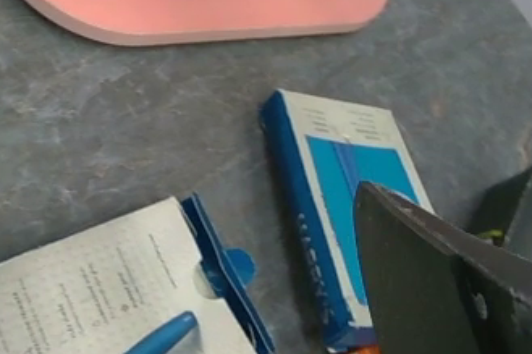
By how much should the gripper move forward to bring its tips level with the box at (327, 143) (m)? about 0.210 m
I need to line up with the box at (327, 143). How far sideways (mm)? right: 115 mm
